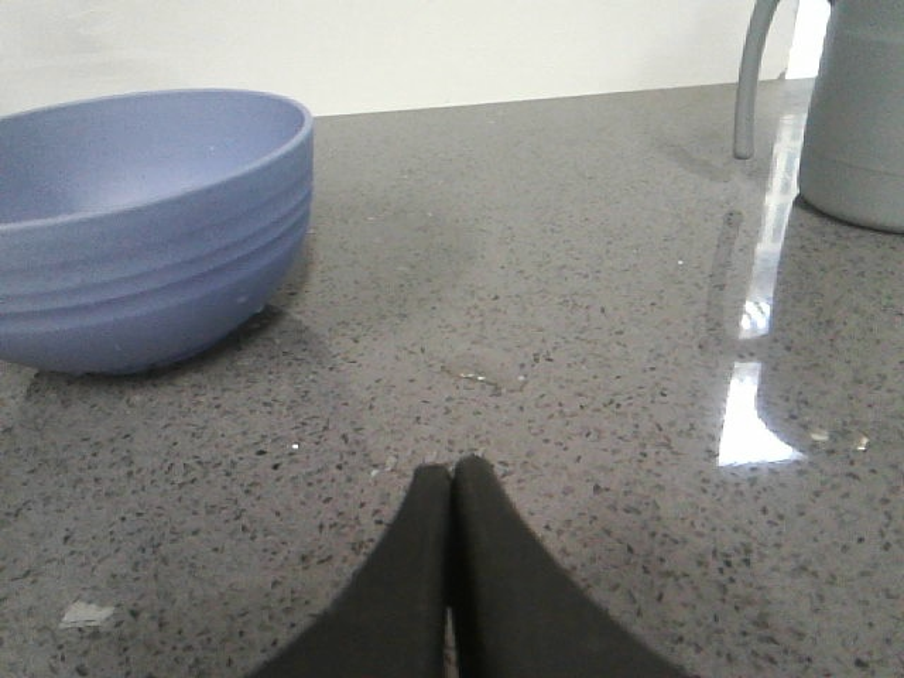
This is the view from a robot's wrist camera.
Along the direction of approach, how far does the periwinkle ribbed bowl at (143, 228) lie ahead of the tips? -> 8.7cm
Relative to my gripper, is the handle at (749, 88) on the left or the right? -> right
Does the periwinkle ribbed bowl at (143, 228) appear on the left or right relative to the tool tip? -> left
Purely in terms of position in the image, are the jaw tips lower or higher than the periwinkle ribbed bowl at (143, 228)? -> lower
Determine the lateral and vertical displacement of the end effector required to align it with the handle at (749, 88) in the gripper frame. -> 14.0cm right; 6.0cm up
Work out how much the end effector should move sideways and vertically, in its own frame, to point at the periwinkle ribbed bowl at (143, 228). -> 8.4cm left; 2.9cm up
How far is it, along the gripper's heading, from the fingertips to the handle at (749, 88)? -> 24.5cm
